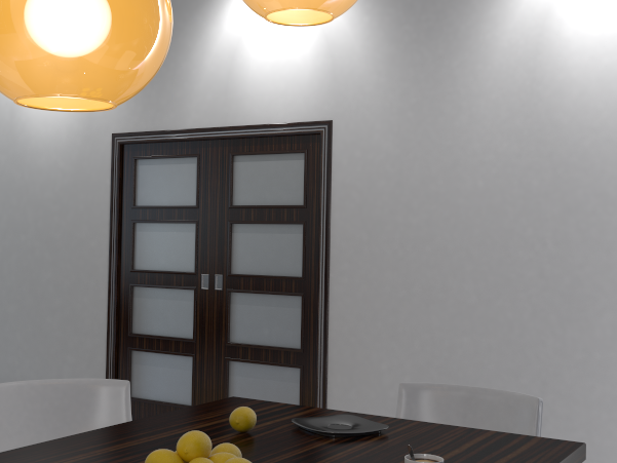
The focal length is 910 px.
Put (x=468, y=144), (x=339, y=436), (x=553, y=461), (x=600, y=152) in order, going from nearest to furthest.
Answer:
(x=553, y=461)
(x=339, y=436)
(x=600, y=152)
(x=468, y=144)

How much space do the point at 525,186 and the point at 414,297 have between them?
89 cm

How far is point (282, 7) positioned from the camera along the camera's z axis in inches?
85.4

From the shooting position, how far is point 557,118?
498cm

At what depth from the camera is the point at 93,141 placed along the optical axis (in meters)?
6.53

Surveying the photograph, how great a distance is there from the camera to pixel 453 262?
17.2ft

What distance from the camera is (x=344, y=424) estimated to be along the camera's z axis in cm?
260

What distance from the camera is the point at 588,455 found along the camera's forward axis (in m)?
4.88

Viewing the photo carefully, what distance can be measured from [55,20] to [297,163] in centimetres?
443

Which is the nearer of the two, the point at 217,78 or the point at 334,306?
the point at 334,306

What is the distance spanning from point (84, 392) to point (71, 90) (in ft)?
6.35

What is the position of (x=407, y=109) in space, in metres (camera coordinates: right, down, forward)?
(0.57, -0.72, 5.39)

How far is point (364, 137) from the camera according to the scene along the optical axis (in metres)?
5.51

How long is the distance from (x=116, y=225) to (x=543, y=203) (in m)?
2.97

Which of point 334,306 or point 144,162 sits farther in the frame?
point 144,162

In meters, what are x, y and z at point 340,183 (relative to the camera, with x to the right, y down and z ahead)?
(0.19, -0.29, 5.58)

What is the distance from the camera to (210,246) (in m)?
6.05

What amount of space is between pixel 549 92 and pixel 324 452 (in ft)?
10.7

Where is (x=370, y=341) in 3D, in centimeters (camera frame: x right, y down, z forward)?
(36, 65, 547)

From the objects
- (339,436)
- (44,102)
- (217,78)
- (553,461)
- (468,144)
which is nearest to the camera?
(44,102)

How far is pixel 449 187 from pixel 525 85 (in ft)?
2.26

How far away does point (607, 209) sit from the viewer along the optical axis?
486 centimetres

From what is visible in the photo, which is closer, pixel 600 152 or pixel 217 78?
pixel 600 152
